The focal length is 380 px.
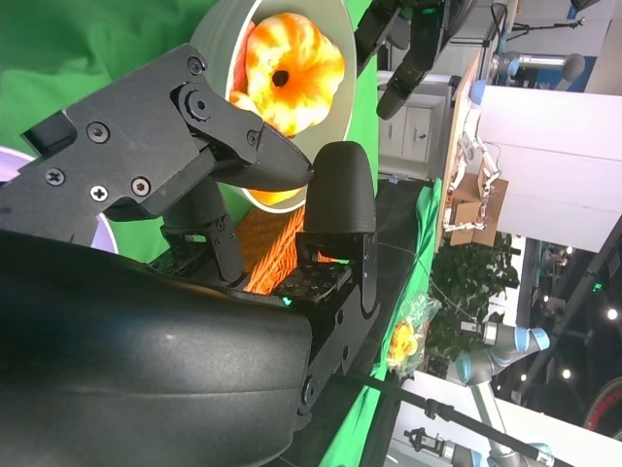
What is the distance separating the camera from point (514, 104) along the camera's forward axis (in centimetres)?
206.7

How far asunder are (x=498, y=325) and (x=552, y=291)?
424.3 cm

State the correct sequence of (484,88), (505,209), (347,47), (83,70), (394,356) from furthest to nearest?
(505,209)
(484,88)
(394,356)
(347,47)
(83,70)

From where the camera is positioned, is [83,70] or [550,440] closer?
[83,70]

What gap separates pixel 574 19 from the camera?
3.193 metres

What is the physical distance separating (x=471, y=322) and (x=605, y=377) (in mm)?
4147

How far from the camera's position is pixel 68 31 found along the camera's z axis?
23.5cm

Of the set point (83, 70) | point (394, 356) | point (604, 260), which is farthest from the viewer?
point (604, 260)

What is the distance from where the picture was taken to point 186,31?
0.317m

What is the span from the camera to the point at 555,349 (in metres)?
4.767

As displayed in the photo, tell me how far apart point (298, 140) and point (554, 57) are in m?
2.505

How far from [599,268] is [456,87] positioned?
3758 mm

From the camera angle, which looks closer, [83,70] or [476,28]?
[83,70]

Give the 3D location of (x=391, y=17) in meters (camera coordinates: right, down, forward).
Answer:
(0.076, -0.213, 0.371)

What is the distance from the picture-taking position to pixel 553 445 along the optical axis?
1.661m

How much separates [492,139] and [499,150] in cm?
8.2

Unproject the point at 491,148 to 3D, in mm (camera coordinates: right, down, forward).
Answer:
(1058, -504, 2252)

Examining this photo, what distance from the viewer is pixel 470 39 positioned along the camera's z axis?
203.5 centimetres

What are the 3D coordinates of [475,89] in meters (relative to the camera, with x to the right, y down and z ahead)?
(0.845, -0.751, 1.967)

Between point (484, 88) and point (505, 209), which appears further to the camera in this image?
point (505, 209)

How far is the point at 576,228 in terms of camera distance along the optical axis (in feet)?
7.869

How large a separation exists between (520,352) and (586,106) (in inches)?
58.43

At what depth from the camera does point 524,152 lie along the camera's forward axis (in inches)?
86.68
